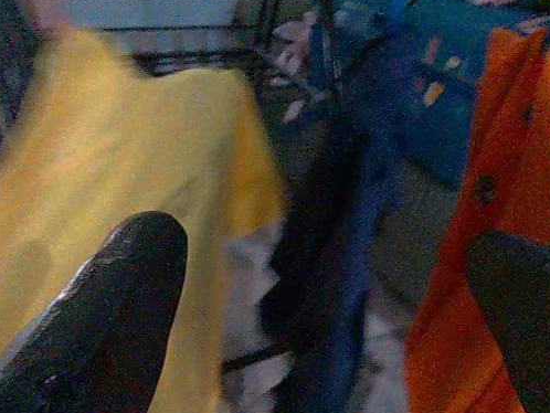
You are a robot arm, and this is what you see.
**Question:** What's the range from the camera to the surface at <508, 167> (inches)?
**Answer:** 15.0in

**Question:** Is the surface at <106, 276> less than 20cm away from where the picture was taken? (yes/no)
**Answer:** yes

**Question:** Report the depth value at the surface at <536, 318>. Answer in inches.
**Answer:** 2.9in

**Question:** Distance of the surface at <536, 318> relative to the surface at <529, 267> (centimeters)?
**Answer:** 0.9cm

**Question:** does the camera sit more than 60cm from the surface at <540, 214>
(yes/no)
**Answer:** no

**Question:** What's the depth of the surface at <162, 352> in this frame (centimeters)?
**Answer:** 8.9cm

